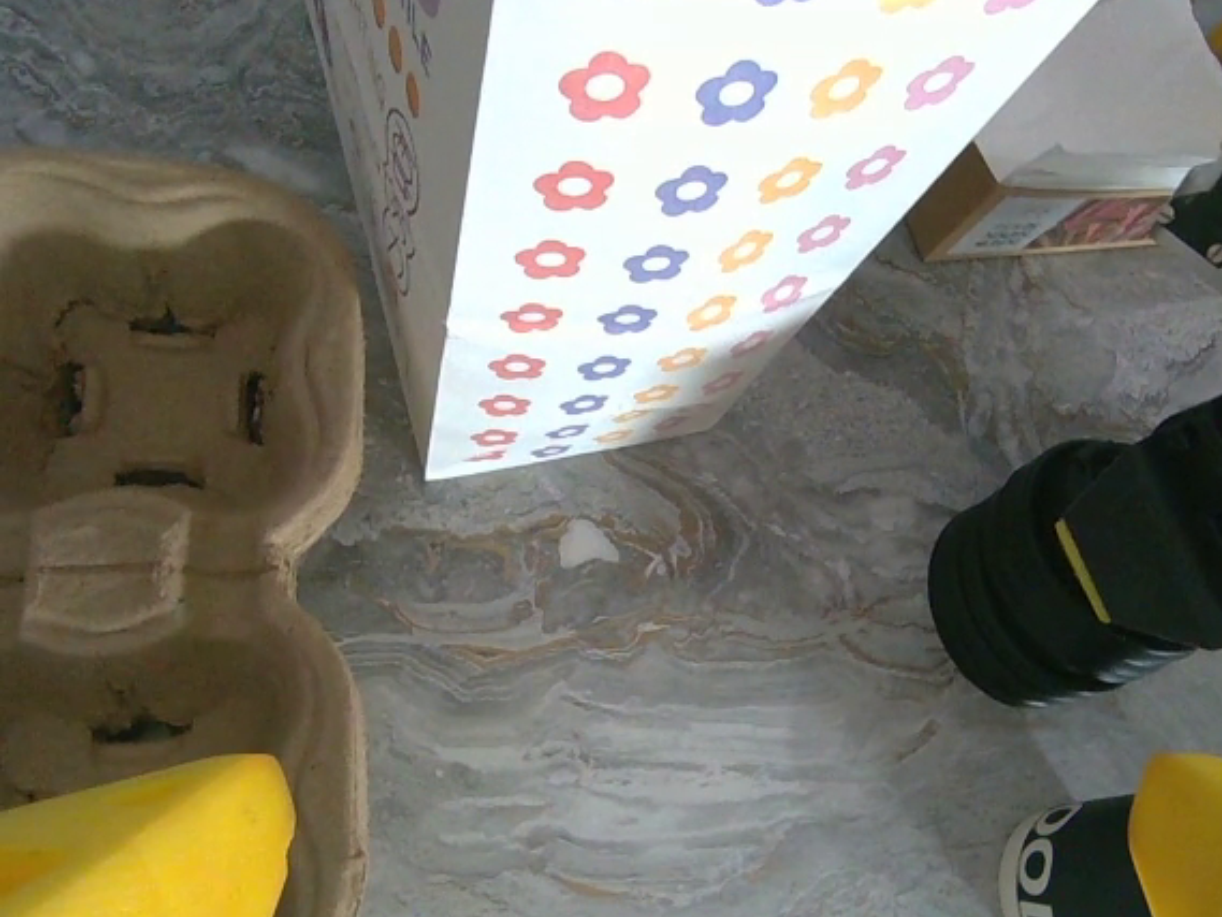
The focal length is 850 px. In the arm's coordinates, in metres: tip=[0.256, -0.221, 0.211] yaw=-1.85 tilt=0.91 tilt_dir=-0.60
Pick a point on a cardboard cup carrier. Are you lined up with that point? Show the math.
Cardboard cup carrier: pixel (151, 510)
Going straight down, the gripper lands at: (474, 831)
Gap right in the image: about -0.090 m
Gap up in the image: about 0.069 m
Image right, in the arm's axes = (cos(yaw), sin(yaw)) = (cos(-1.85), sin(-1.85)) = (-0.276, -0.961)
Image up, in the arm's axes = (-sin(yaw), cos(yaw)) = (0.961, -0.276)
Move = gap right * image right + gap up * image up = -0.090 * (-0.276, -0.961) + 0.069 * (0.961, -0.276) = (0.091, 0.067) m
Goal = tip + move = (0.256, -0.221) + (0.091, 0.067) = (0.347, -0.154) m
Length of the move = sqrt(0.091^2 + 0.067^2) = 0.113 m
Lined up (within 0.02 m)? 0.113 >= 0.02, so no
